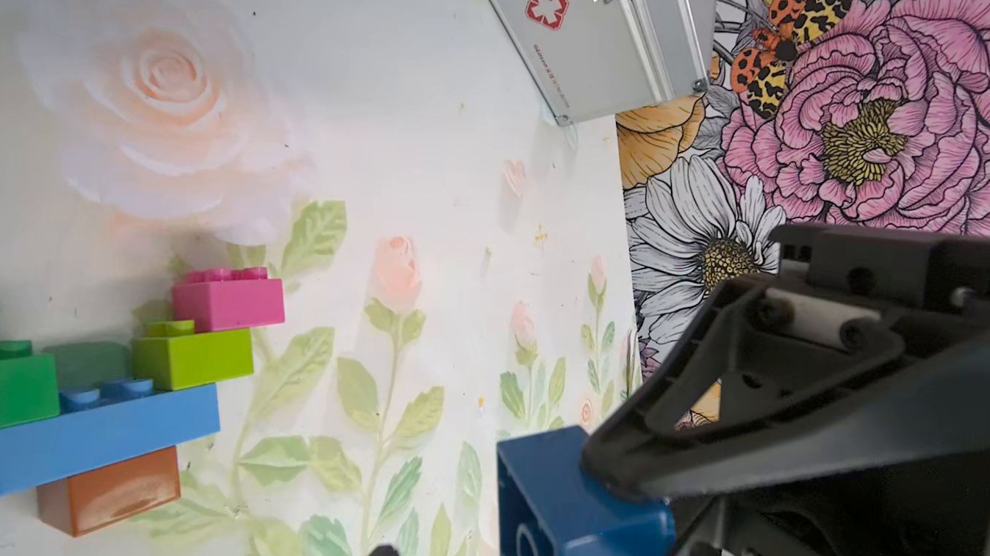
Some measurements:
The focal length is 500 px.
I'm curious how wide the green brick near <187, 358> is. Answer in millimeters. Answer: ~25mm
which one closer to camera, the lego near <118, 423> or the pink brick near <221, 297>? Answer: the lego
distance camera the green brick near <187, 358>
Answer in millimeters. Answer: ~195mm
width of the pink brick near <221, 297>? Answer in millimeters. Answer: ~25mm
